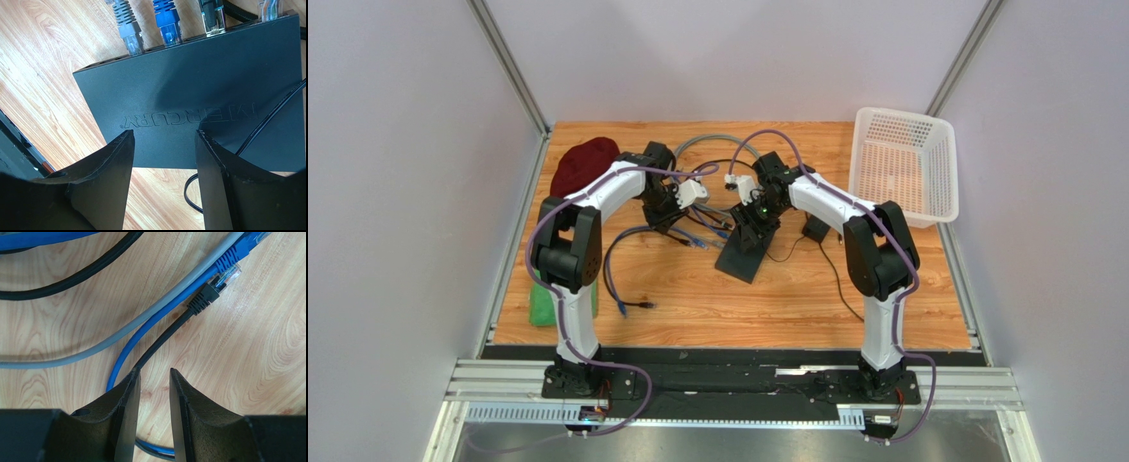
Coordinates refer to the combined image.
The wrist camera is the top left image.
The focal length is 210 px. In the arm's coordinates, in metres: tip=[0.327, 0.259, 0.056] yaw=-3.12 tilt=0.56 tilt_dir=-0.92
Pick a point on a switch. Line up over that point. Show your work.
Switch: at (193, 107)
Where the gripper would land: (169, 127)
Offset right in the picture ≈ 0.018 m
Offset up in the picture ≈ 0.021 m
Picture right, in the arm's axes = (cos(yaw), sin(yaw)) = (cos(-3.12), sin(-3.12)) = (-1.000, -0.022)
Picture up, in the arm's axes = (-sin(yaw), cos(yaw)) = (0.022, -1.000)
Move = offset right · picture right + offset up · picture up = 0.018 · (-1.000, -0.022) + 0.021 · (0.022, -1.000) = (-0.018, -0.021) m
New position = tip + move = (0.327, 0.259) + (-0.018, -0.021) = (0.309, 0.238) m
Distance to move = √((-0.018)² + (-0.021)²) = 0.028 m
Already lined up (within 0.02 m)? 0.028 ≥ 0.02, so no
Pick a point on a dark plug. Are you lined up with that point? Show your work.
Dark plug: at (210, 13)
Where the gripper would land: (169, 127)
Offset right in the picture ≈ 0.026 m
Offset up in the picture ≈ 0.078 m
Picture right, in the arm's axes = (cos(yaw), sin(yaw)) = (cos(-3.12), sin(-3.12)) = (-1.000, -0.022)
Picture up, in the arm's axes = (-sin(yaw), cos(yaw)) = (0.022, -1.000)
Move = offset right · picture right + offset up · picture up = 0.026 · (-1.000, -0.022) + 0.078 · (0.022, -1.000) = (-0.024, -0.079) m
New position = tip + move = (0.327, 0.259) + (-0.024, -0.079) = (0.303, 0.180) m
Distance to move = √((-0.024)² + (-0.079)²) = 0.083 m
Lined up (within 0.02 m)? 0.083 ≥ 0.02, so no
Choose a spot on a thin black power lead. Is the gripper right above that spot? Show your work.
Thin black power lead: at (272, 112)
Where the gripper would land: (169, 127)
Offset right in the picture ≈ 0.066 m
Offset up in the picture ≈ 0.027 m
Picture right, in the arm's axes = (cos(yaw), sin(yaw)) = (cos(-3.12), sin(-3.12)) = (-1.000, -0.022)
Picture up, in the arm's axes = (-sin(yaw), cos(yaw)) = (0.022, -1.000)
Move = offset right · picture right + offset up · picture up = 0.066 · (-1.000, -0.022) + 0.027 · (0.022, -1.000) = (-0.065, -0.028) m
New position = tip + move = (0.327, 0.259) + (-0.065, -0.028) = (0.262, 0.231) m
Distance to move = √((-0.065)² + (-0.028)²) = 0.071 m
Lined up (within 0.02 m)? 0.071 ≥ 0.02, so no
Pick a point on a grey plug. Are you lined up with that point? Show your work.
Grey plug: at (127, 31)
Where the gripper would land: (169, 127)
Offset right in the picture ≈ -0.031 m
Offset up in the picture ≈ 0.069 m
Picture right, in the arm's axes = (cos(yaw), sin(yaw)) = (cos(-3.12), sin(-3.12)) = (-1.000, -0.022)
Picture up, in the arm's axes = (-sin(yaw), cos(yaw)) = (0.022, -1.000)
Move = offset right · picture right + offset up · picture up = -0.031 · (-1.000, -0.022) + 0.069 · (0.022, -1.000) = (0.033, -0.068) m
New position = tip + move = (0.327, 0.259) + (0.033, -0.068) = (0.360, 0.191) m
Distance to move = √(0.033² + (-0.068)²) = 0.076 m
Lined up (within 0.02 m)? 0.076 ≥ 0.02, so no
